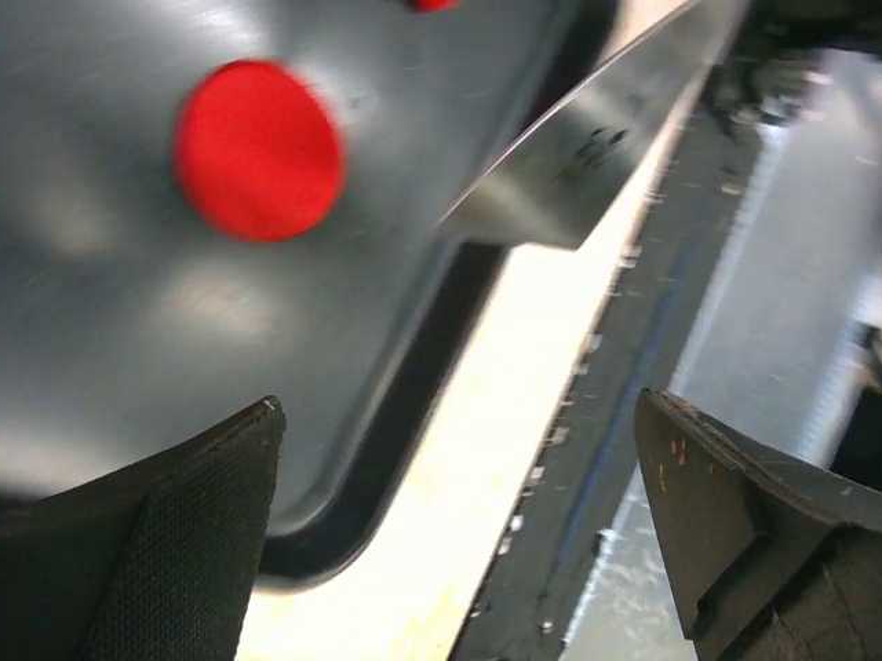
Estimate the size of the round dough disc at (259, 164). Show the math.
Physical span ≈ 6.5 cm
Endpoints: (259, 61), (259, 241)
Span in the image = 241 − 61 = 180 px
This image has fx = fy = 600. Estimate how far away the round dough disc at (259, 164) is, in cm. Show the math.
Distance from the camera = focal length × physical span ÷ span in the image = 600 × 6.5 ÷ 180 = 21.7 cm
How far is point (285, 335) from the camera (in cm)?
24.9
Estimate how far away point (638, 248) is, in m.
0.400
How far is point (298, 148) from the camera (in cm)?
22.8
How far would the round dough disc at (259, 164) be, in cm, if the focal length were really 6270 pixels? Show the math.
Distance from the camera = focal length × physical span ÷ span in the image = 6270 × 6.5 ÷ 180 = 226.4 cm
